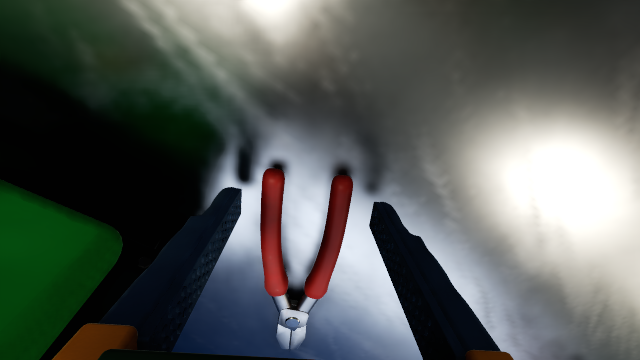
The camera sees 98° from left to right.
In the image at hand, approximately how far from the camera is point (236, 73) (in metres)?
0.141

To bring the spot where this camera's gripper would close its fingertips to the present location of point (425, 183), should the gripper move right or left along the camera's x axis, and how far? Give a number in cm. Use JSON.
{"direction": "right", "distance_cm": 7.4}

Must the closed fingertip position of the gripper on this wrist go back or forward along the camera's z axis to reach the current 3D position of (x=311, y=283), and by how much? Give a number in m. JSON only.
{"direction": "forward", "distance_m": 0.035}

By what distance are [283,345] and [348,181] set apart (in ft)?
0.550

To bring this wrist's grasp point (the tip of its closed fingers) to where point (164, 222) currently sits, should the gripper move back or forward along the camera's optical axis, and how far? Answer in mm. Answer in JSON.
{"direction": "forward", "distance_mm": 21}

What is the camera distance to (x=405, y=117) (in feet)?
0.506

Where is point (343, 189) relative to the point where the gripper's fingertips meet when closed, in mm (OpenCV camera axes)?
(21, -11, -5)

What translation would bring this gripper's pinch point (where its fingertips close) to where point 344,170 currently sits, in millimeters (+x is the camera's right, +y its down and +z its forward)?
(22, -22, 3)

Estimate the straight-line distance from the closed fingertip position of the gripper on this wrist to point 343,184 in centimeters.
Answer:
2.6

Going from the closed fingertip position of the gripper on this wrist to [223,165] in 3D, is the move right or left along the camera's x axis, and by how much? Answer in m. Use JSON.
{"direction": "left", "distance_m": 0.050}

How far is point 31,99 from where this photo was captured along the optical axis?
0.479 ft

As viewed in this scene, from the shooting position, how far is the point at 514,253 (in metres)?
0.209

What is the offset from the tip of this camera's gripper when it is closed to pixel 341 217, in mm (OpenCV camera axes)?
(21, 6, 5)

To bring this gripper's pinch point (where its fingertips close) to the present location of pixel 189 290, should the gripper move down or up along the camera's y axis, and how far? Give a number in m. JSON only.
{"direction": "down", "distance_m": 0.019}

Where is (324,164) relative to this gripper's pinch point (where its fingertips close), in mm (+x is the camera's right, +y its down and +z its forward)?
(10, -26, 1)

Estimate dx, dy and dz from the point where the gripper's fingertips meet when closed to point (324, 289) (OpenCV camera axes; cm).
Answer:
(1.1, 6.3, 3.7)

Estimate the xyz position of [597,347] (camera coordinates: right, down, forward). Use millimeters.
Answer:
(273, 165, 277)

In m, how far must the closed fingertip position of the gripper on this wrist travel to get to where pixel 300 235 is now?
0.037

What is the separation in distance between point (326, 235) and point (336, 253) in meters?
0.016
